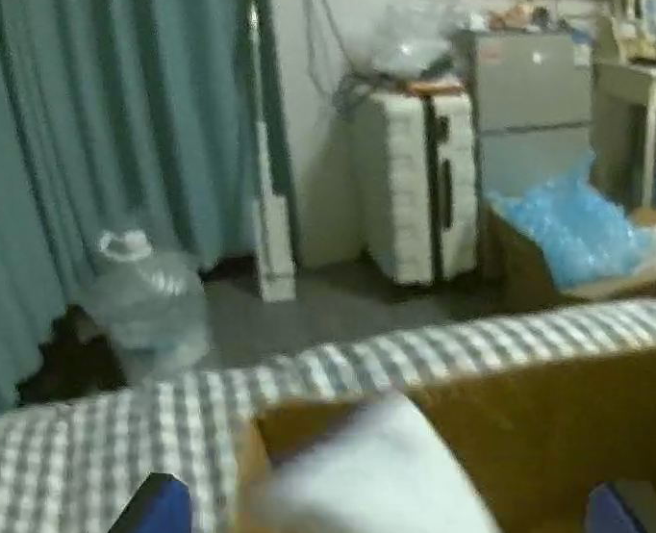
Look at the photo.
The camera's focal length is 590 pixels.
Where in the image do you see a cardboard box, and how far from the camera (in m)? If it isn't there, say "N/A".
(591, 432), 0.24 m
